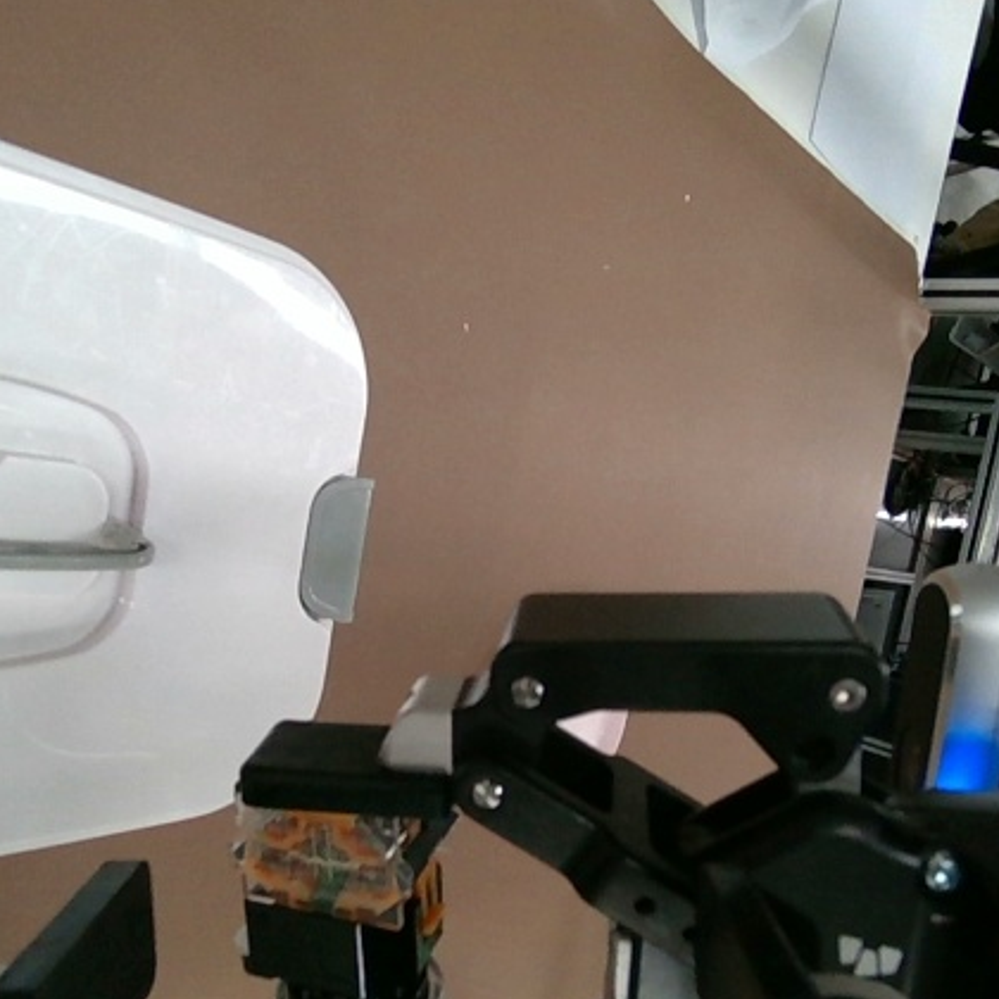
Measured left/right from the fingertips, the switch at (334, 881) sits 2 cm to the left.
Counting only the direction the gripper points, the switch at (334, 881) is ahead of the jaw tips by 2 cm.
